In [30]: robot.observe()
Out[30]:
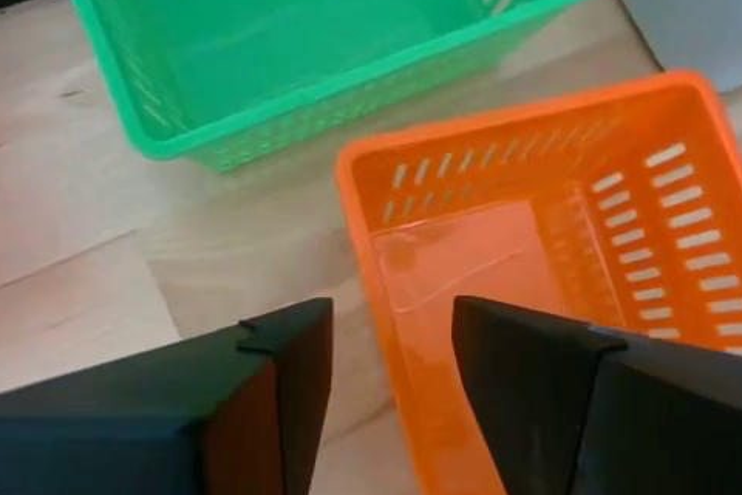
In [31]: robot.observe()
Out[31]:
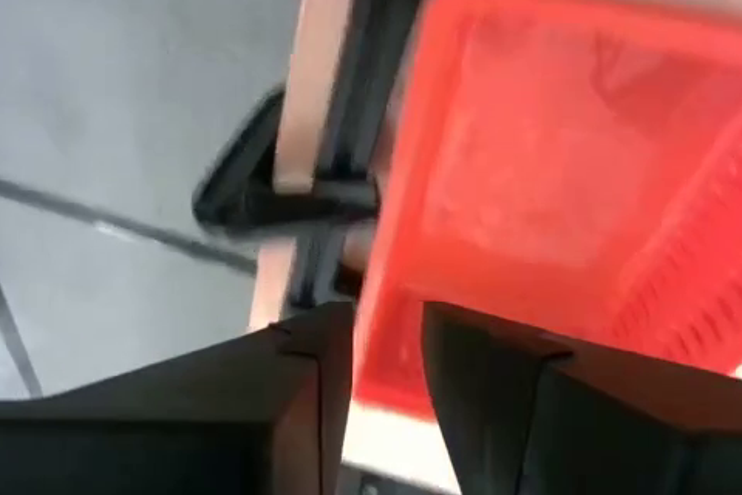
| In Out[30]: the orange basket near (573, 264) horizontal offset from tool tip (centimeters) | right by 7 |
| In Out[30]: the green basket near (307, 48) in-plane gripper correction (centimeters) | left by 2 / up by 6 |
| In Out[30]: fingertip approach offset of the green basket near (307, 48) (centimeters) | 11 |
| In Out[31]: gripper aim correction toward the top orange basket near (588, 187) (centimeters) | right by 8 / up by 1 |
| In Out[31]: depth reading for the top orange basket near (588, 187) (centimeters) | 19 |
